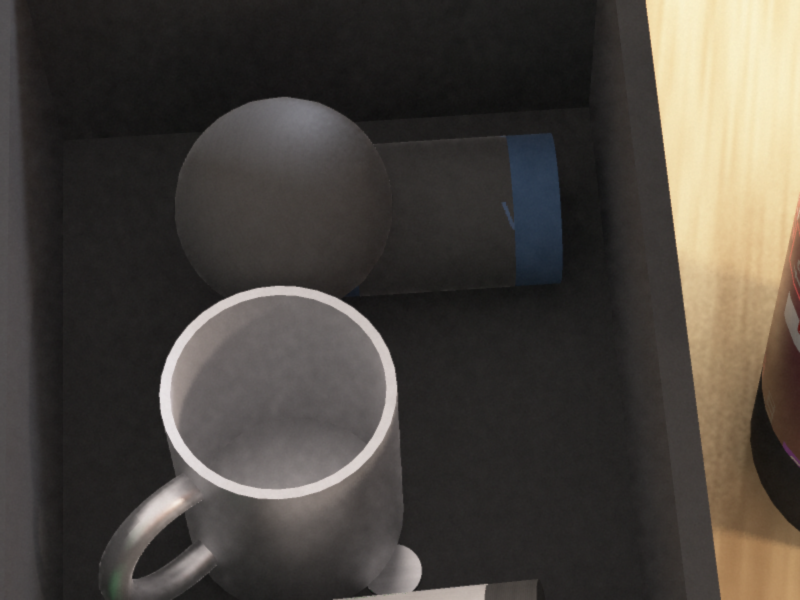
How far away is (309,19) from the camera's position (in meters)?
0.86

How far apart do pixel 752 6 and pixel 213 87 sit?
196 mm

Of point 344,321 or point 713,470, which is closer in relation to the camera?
point 344,321

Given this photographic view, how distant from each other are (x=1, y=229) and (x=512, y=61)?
0.21m

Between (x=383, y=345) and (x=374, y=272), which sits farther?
(x=374, y=272)

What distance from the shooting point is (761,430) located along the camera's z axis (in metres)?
0.83

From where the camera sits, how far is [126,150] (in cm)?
91.5

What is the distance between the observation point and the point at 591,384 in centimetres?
86.9

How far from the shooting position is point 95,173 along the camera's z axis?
0.91m

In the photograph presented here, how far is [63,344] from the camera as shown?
2.887 ft

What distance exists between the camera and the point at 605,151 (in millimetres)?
866

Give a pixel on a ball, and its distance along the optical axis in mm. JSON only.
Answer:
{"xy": [283, 200], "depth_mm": 781}

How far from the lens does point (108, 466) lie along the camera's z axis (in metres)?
0.86

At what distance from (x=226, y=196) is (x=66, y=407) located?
0.12 m

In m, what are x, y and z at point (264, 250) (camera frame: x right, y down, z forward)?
(-0.040, -0.015, 0.785)

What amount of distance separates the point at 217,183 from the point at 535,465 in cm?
14.8

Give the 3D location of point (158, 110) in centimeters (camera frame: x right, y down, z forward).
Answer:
(-8.2, -6.4, 90.4)

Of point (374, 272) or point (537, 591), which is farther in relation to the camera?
point (374, 272)
